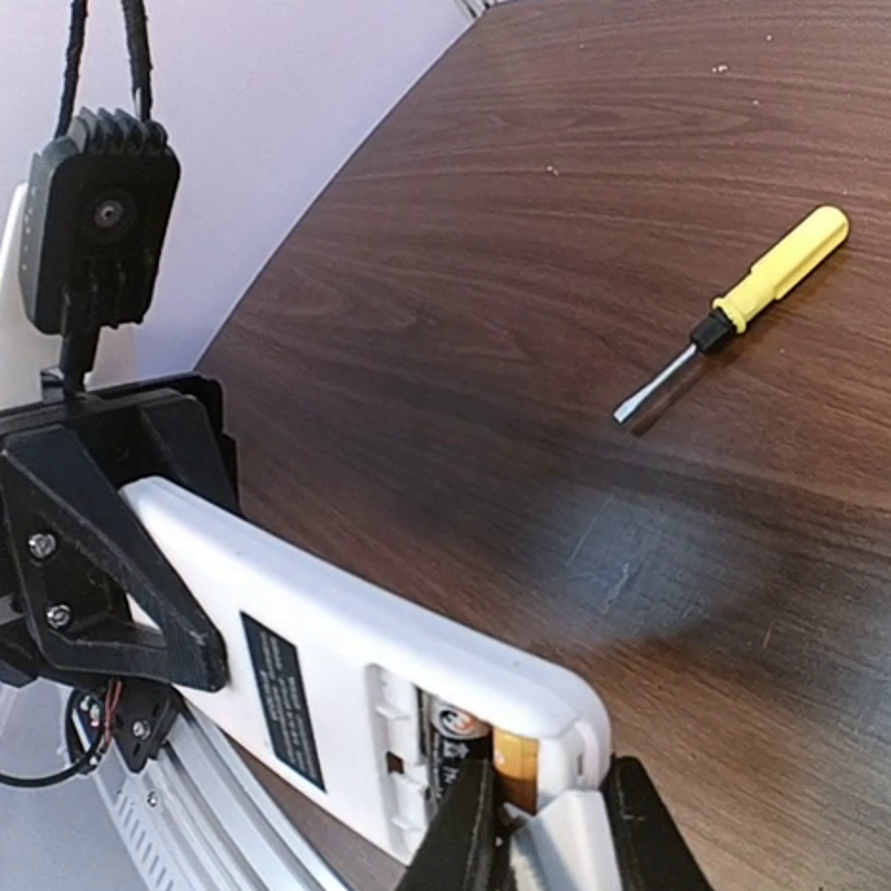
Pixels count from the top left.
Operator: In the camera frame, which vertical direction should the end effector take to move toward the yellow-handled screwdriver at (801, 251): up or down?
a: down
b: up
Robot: b
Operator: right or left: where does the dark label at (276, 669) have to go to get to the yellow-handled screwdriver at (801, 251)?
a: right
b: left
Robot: a
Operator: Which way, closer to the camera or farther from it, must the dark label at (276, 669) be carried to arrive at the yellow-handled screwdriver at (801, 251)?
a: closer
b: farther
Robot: b
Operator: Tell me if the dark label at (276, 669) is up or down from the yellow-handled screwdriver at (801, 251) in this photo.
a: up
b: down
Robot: b
